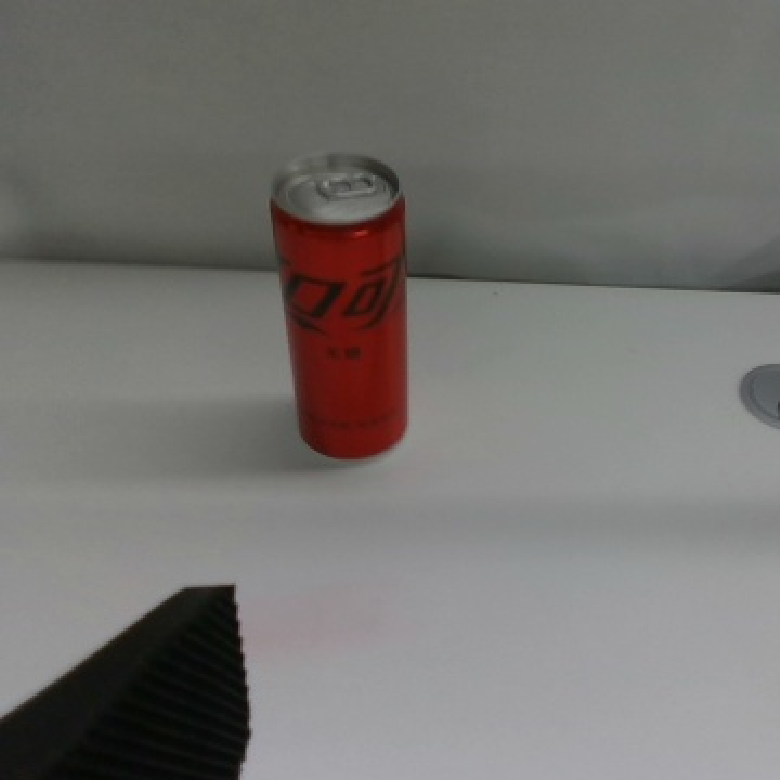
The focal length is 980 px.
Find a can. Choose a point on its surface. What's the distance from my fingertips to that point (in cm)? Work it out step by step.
Where the fingertips would meet: pixel (566, 660), depth ≈ 11.9 cm
Can: pixel (343, 308), depth ≈ 42.7 cm
Forward = object depth − fingertip depth = 42.7 − 11.9 = 30.8 cm
Right of the fingertips ≈ -7.8 cm
Down from the fingertips ≈ -7.0 cm
Straight-line distance = √(forward² + right² + down²) = √(30.8² + (-7.8)² + (-7.0)²) = 32.5 cm
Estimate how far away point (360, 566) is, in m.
0.451
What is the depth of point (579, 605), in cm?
44.3
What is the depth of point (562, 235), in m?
0.641
